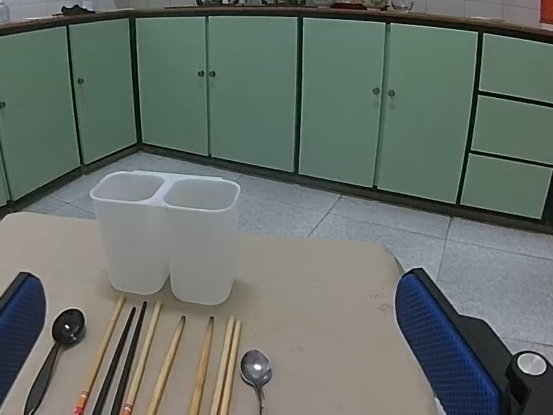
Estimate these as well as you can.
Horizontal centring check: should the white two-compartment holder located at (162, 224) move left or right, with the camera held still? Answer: right
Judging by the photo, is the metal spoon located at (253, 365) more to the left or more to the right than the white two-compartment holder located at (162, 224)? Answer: right
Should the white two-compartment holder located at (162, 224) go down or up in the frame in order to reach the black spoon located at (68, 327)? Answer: down
